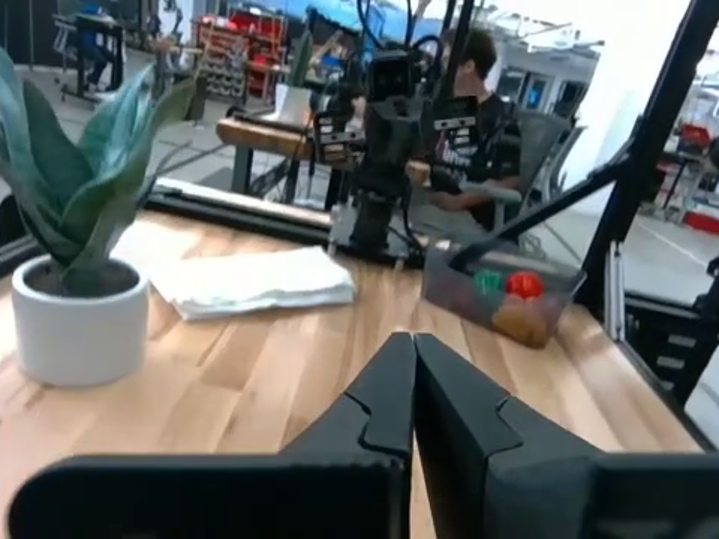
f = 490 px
**Question:** Quick one: point (676, 193) nearer the lens than point (595, 310)? Reply YES or NO.
**Answer:** NO

**Question:** Where along the depth axis is point (205, 373), counting from the camera?
**Answer:** Point (205, 373) has a depth from the camera of 433 mm.

**Question:** What depth would a depth sensor at the camera report for point (454, 238)?
**Answer:** Point (454, 238) sits 739 mm from the camera.

**Question:** Tell me whether point (41, 491) is closer to the camera than point (363, 207). Reply YES or NO.
**Answer:** YES

**Question:** What's the camera's distance to point (629, 375)?
**Answer:** Seen from the camera, point (629, 375) lies at a depth of 578 mm.

**Question:** What is the direct line distance between point (363, 207) and point (41, 491)?
**Answer:** The actual distance between point (363, 207) and point (41, 491) is close to 725 mm.

**Question:** Measure the straight-line distance from point (205, 373) to point (676, 193).
**Answer:** distance from point (205, 373) to point (676, 193) is roughly 5915 mm

**Question:** What's the length of the vector from point (629, 375) to point (595, 310)?
**Answer:** The straight-line distance between point (629, 375) and point (595, 310) is 175 mm.

